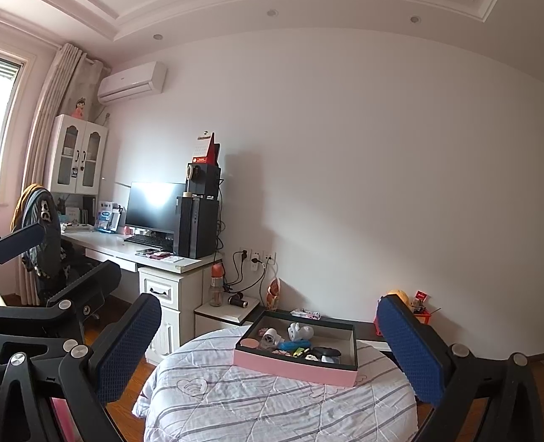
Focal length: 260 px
Which is farther from the spot the photo was taken from, the surface at [278, 50] or the surface at [86, 217]?
surface at [86, 217]
So how far away from us is the surface at [156, 243] in this picture? [feet] No need to be exact. Digits only.
6
Give me the direct distance from the surface at [234, 300] to the surface at [278, 50]. [feet] No need to be exact. Digits only.
6
From the camera, how far is the surface at [241, 232]? [feet] No need to be exact. Digits only.
6
I want to know how far the surface at [156, 243] is from the surface at [86, 217]. [feet] No need to be exact. Digits only.
4
I need the actual distance from the surface at [241, 232] to the surface at [214, 123], not the on-screen one. [feet] No need to be exact. Digits only.
3
